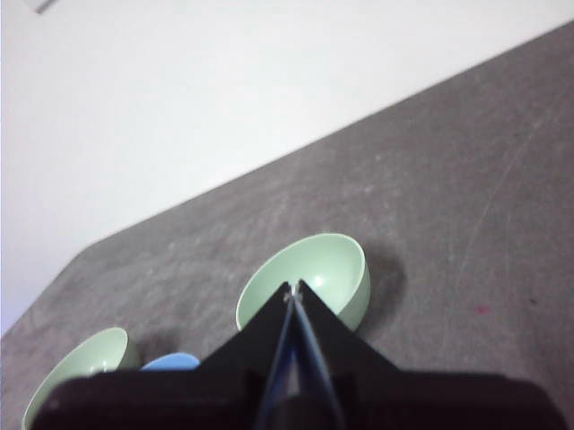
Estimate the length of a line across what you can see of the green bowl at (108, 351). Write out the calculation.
Physical size ≈ 13.1 cm
Edges: (30, 399), (131, 341)
Size in pixels = √((131 - 30)² + (399 - 341)²) = 116 px
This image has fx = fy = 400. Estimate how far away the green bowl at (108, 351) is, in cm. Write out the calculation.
Depth = focal length × physical size / size in pixels = 400 × 13.1 / 116 = 45.2 cm
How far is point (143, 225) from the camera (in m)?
0.969
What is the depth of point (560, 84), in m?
0.502
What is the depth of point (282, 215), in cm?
62.7
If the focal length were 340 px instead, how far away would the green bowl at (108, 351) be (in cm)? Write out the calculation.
Depth = focal length × physical size / size in pixels = 340 × 13.1 / 116 = 38.4 cm
